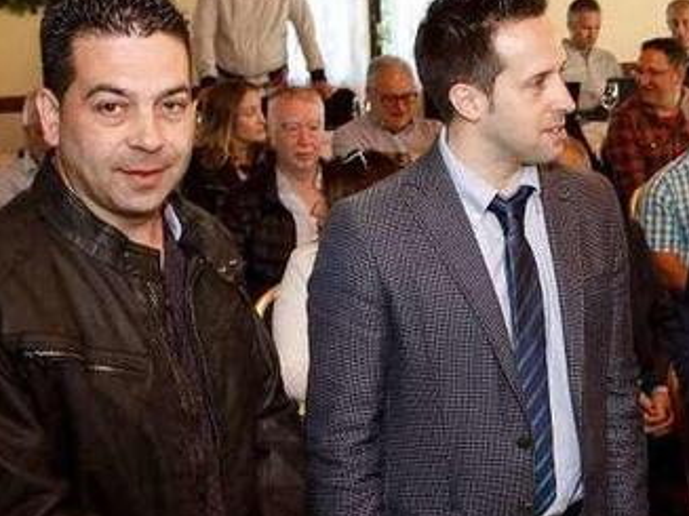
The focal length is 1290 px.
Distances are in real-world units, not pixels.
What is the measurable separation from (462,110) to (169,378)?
25.3 inches

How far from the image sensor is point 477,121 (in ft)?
6.43

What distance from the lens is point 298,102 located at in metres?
4.38

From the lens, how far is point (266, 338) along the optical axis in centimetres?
190

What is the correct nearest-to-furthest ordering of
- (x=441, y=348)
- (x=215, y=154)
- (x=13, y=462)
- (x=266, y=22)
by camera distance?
(x=13, y=462) < (x=441, y=348) < (x=215, y=154) < (x=266, y=22)

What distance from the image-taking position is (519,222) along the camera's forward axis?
79.6 inches

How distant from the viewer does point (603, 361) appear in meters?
2.12

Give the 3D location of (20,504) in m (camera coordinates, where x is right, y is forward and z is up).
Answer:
(-0.38, 1.53, -0.29)

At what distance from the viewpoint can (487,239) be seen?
2.01 metres

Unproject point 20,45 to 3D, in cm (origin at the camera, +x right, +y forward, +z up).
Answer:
(-218, 878, 143)

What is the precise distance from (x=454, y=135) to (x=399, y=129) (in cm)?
412

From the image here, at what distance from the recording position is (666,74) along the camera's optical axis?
583cm

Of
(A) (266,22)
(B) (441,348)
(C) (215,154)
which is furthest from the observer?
(A) (266,22)

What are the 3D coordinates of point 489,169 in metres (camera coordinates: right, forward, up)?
(0.22, 1.98, 0.14)

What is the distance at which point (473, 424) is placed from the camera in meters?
1.93

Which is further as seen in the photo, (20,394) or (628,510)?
(628,510)

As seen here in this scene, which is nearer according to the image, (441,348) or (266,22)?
(441,348)

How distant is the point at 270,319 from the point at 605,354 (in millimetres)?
1327

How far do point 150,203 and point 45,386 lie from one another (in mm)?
258

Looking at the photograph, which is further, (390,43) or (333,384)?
(390,43)

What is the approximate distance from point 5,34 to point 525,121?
24.2 ft

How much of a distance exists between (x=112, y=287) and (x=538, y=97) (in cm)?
71

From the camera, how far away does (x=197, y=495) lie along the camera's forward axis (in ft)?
5.51
